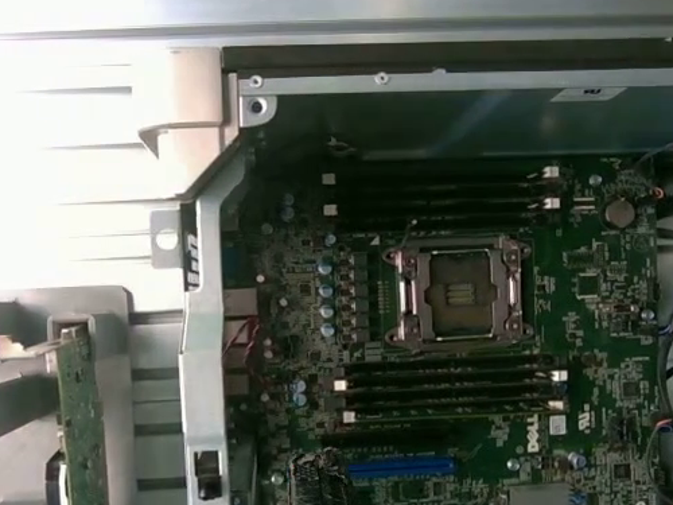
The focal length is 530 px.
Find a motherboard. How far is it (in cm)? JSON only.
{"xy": [443, 323], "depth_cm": 36.0}
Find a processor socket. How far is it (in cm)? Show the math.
Position in the image: (461, 283)
Edge pixels: (399, 296), (520, 292)
Apparent span = √((520 − 399)² + (296 − 292)²) = 121 px
Actual span ≈ 8.4 cm
Distance = focal length × actual span / apparent span = 530 × 8.4 / 121 = 36.8 cm
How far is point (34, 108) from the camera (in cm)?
36.7
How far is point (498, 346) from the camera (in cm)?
36.3
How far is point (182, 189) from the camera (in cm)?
21.0
